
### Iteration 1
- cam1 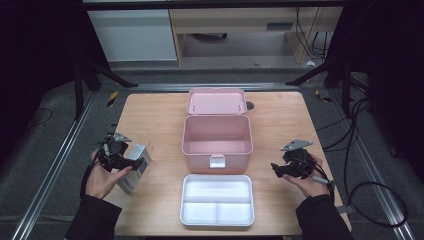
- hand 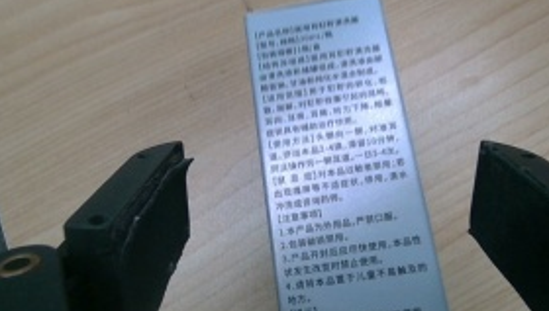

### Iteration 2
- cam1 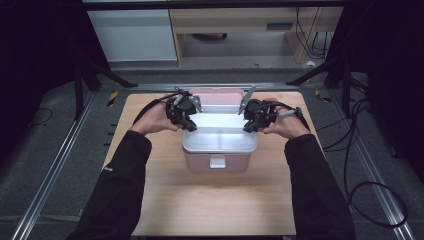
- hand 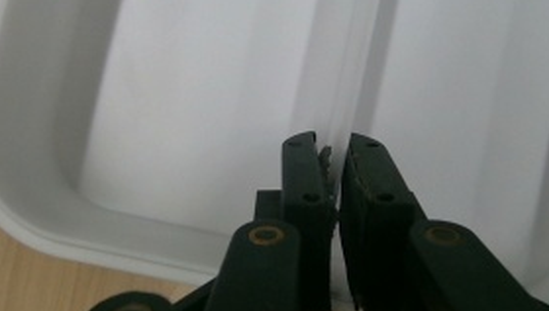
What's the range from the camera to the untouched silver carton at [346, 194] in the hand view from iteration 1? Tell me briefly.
Looks like 8.9 cm.
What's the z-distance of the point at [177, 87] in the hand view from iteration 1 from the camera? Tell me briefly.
The point at [177, 87] in the hand view from iteration 1 sits about 20.7 cm away.
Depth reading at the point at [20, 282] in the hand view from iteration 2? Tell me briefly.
It's about 28.0 cm away.
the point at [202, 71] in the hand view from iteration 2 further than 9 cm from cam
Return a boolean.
true
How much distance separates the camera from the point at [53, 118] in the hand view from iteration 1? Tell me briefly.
Depth: 21.3 cm.
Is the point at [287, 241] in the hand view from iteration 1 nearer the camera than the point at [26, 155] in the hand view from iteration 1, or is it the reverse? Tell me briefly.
It's the point at [287, 241] in the hand view from iteration 1.
